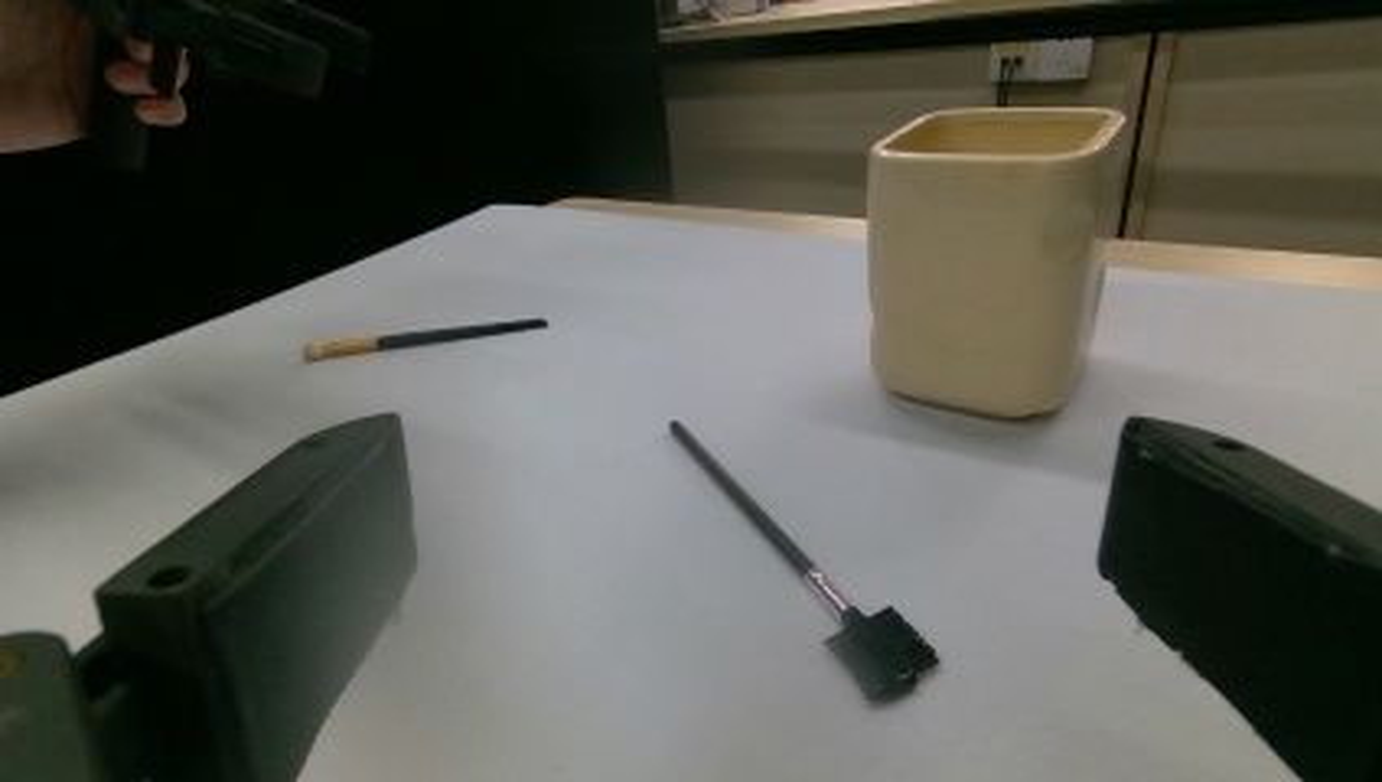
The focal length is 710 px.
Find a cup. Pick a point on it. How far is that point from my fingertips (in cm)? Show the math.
Where the fingertips would meet: at (745, 442), depth ≈ 11.2 cm
Cup: at (992, 177), depth ≈ 24.3 cm
Ahead = object depth - fingertip depth = 24.3 - 11.2 = 13.1 cm
Right of the fingertips ≈ 9.6 cm
Down from the fingertips ≈ -8.2 cm
Distance = sqrt(ahead^2 + right^2 + down^2) = sqrt(13.1^2 + 9.6^2 + (-8.2)^2) = 18.2 cm
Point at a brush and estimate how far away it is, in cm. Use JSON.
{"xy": [881, 646], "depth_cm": 20.5}
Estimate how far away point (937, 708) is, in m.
0.190
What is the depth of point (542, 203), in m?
1.257
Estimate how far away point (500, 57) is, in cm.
112.5
